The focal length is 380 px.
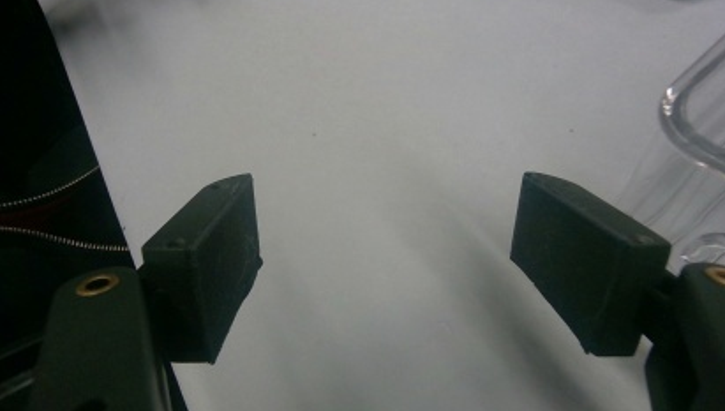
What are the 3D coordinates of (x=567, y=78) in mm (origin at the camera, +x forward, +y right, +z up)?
(155, 83, 52)

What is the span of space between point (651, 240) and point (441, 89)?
122mm

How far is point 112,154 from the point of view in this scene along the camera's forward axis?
24.0 centimetres

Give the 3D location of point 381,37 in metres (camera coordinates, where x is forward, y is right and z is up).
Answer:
(0.200, 0.010, 0.088)

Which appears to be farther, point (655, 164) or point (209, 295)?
point (655, 164)

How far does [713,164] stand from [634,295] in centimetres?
2.6

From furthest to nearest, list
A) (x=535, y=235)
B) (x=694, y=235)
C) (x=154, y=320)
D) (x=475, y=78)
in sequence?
(x=475, y=78) → (x=694, y=235) → (x=535, y=235) → (x=154, y=320)

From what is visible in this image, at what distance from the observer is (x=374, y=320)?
14.3 cm

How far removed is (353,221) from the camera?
0.162 meters

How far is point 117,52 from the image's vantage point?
0.291 m

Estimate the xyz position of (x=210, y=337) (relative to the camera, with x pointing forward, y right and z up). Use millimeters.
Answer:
(73, -29, -26)

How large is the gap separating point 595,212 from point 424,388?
8.2cm

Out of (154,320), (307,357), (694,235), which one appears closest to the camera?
(154,320)

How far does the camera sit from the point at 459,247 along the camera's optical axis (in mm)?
143

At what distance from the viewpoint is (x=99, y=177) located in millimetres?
261

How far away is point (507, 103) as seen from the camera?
6.30 inches

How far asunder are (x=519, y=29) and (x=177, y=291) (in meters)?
0.175

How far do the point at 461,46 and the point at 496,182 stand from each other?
0.074m

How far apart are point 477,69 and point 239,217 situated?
13.1 cm

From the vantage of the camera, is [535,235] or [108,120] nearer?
[535,235]

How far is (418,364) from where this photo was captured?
0.131 meters

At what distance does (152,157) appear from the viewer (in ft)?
0.739

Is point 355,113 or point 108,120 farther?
point 108,120
